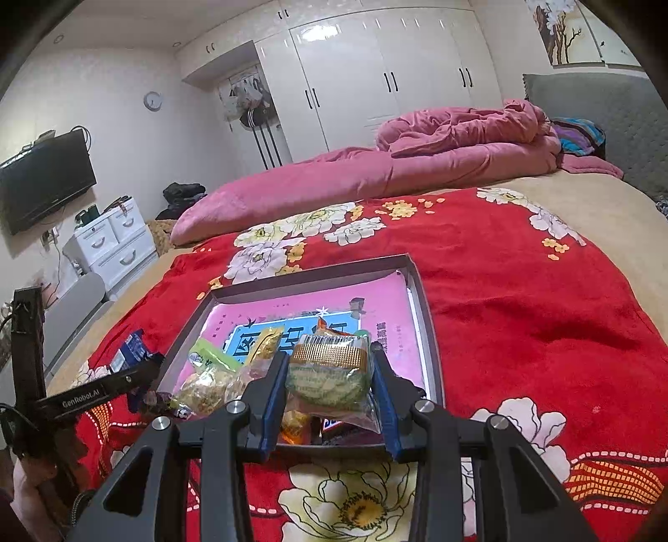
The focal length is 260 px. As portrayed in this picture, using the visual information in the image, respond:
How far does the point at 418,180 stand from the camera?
0.598 metres

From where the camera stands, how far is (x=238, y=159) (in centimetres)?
299.8

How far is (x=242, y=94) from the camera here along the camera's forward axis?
7.950 ft

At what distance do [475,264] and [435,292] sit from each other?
2.75 inches

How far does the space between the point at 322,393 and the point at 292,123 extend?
109.00 inches

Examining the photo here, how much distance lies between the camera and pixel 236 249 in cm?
53.1

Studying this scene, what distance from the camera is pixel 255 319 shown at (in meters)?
0.332

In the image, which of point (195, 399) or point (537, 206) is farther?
point (537, 206)

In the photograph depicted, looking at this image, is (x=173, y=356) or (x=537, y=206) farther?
(x=537, y=206)

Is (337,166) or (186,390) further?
(337,166)

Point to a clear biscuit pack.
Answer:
[328, 377]

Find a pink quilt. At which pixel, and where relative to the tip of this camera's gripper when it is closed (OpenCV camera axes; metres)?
(416, 167), offset (0.223, -0.363, 0.460)

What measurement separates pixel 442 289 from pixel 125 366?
348 mm

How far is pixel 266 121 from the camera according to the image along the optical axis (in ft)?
8.735

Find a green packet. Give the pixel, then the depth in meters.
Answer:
[210, 355], 0.261 meters

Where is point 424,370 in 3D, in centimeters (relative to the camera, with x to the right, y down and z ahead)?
(8.0, 6.7, 20.1)

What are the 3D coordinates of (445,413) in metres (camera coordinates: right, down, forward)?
(0.037, 0.040, 0.071)

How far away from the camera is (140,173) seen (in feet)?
5.248

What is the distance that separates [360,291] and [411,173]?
447mm

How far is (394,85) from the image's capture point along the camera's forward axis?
6.025ft
